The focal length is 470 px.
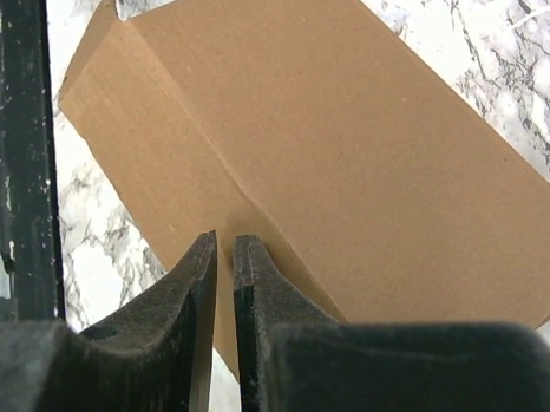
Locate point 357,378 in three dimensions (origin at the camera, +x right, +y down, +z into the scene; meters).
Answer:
(0.006, 0.012, 0.033)

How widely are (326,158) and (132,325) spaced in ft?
0.328

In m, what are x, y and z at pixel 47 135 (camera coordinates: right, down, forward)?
(-0.168, -0.052, 0.331)

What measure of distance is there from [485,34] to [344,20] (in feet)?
0.267

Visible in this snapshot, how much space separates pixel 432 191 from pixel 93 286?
23.6 centimetres

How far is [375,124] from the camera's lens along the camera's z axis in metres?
0.170

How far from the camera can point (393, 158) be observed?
0.166 m

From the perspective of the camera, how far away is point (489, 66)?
8.82 inches

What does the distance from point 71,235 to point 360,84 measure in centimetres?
23.4

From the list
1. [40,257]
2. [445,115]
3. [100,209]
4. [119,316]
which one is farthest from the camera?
[40,257]

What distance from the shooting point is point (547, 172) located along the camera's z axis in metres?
0.215

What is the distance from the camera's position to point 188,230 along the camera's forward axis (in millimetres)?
171

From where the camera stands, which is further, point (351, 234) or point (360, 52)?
point (360, 52)

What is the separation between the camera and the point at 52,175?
32.8cm

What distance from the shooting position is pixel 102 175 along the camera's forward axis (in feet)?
1.017

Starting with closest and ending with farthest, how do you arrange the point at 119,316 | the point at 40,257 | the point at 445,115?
the point at 119,316
the point at 445,115
the point at 40,257

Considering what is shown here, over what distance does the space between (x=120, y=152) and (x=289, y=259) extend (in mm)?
84

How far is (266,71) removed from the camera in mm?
171

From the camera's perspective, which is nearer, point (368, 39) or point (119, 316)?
point (119, 316)

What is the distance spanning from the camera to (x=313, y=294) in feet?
0.479

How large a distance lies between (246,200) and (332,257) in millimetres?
33

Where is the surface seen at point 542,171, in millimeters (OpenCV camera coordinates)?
(121, -16, 216)

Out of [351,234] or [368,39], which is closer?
[351,234]
